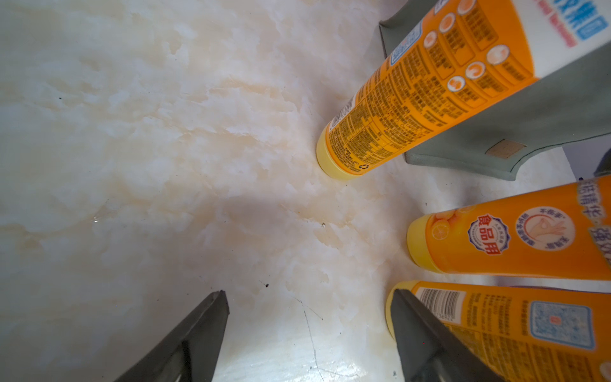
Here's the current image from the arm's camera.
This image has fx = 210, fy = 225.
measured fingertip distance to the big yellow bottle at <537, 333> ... 10.6 centimetres
